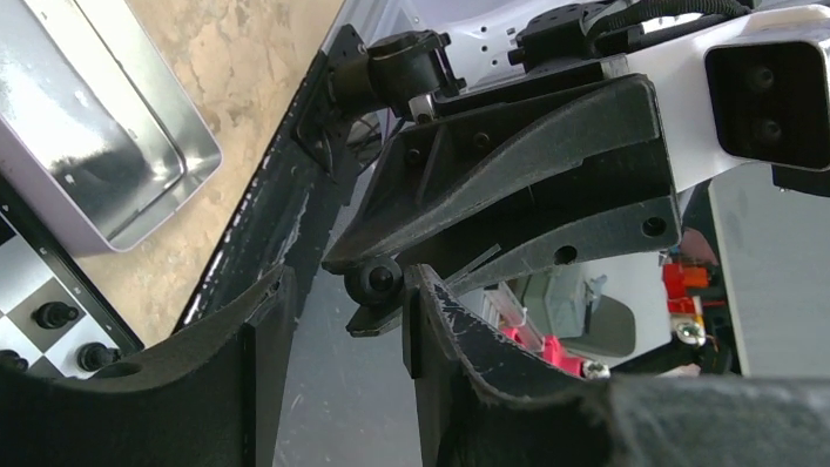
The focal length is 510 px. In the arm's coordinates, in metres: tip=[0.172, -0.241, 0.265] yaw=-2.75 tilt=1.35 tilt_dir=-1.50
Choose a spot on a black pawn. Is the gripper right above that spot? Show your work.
Black pawn: at (54, 313)
Where the gripper would land: (7, 319)
Offset right in the picture ≈ 0.020 m
Offset up in the picture ≈ 0.005 m
Picture right, in the arm's axes = (cos(yaw), sin(yaw)) = (cos(-2.75), sin(-2.75)) = (-0.924, -0.382)
Picture up, in the arm's axes = (-sin(yaw), cos(yaw)) = (0.382, -0.924)
Move = offset right · picture right + offset up · picture up = 0.020 · (-0.924, -0.382) + 0.005 · (0.382, -0.924) = (-0.017, -0.012) m
Goal = tip + move = (0.172, -0.241) + (-0.017, -0.012) = (0.155, -0.253) m
Distance to move = √((-0.017)² + (-0.012)²) = 0.021 m
Lined up (within 0.02 m)? 0.021 ≥ 0.02, so no
